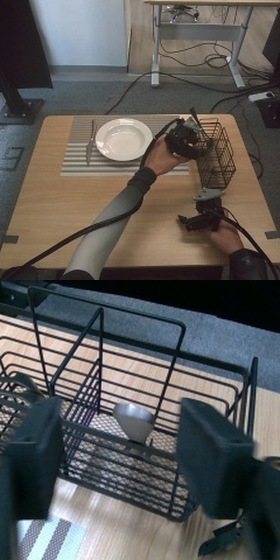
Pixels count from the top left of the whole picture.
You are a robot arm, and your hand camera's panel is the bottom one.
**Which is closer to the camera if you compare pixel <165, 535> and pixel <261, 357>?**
pixel <165, 535>

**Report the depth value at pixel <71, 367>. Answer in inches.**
14

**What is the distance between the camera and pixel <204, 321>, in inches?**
59

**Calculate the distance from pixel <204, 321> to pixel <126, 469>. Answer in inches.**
54

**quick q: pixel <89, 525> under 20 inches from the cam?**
Yes

